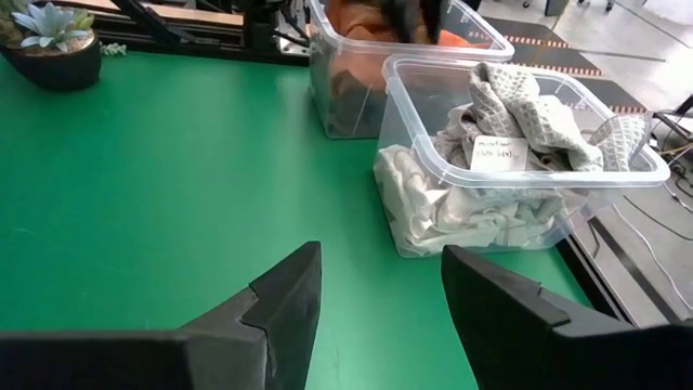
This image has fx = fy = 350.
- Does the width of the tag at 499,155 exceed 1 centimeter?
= yes
